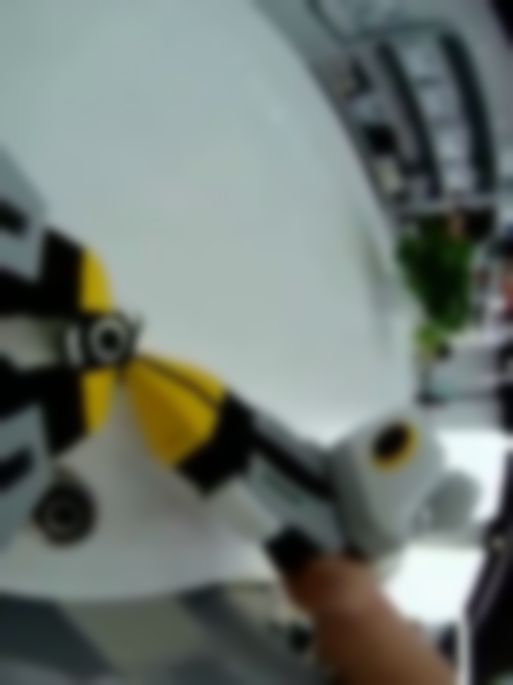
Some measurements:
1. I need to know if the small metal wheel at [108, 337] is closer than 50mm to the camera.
no
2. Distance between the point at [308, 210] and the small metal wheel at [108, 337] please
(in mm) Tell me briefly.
~343mm
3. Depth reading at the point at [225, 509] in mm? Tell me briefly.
About 93mm.
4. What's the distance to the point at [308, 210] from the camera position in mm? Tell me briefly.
About 365mm from the camera.
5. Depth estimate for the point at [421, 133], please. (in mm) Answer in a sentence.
The point at [421, 133] sits about 1423mm away.
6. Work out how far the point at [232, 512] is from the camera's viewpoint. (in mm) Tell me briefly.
Roughly 93mm.
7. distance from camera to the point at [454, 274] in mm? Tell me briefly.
About 551mm.
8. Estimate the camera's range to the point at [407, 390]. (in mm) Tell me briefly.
Roughly 1231mm.
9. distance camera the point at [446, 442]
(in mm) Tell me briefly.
3709mm or so.
